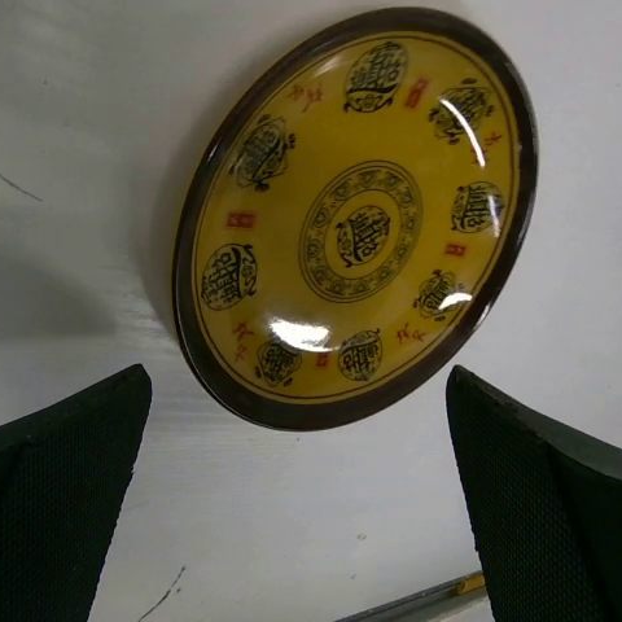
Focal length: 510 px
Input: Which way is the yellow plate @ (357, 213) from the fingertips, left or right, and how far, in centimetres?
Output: 2.0 centimetres to the right
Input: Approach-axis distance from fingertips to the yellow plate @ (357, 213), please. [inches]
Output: ~2.4 inches
